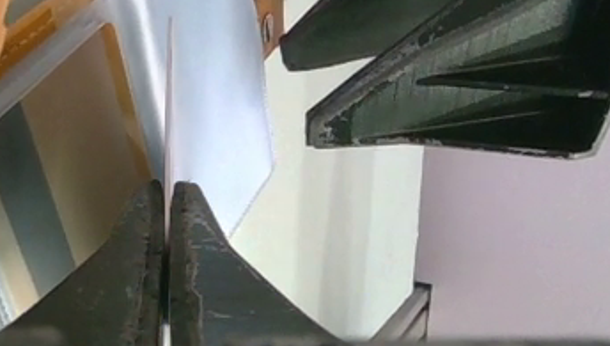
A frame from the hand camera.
Along the viewing direction, how far away is the spot at pixel x=444, y=155?
70.6 cm
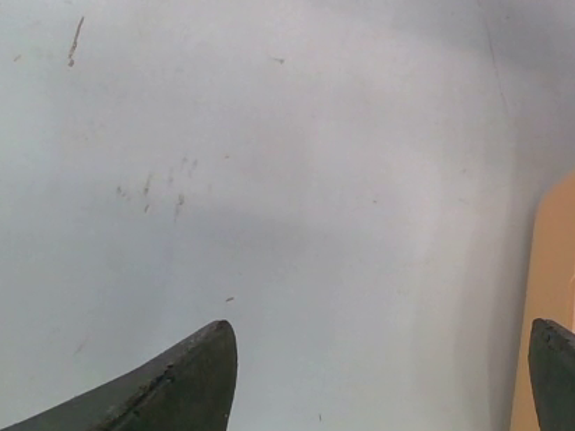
Along the viewing direction, how far away is the spot at pixel x=161, y=74?
26.9 cm
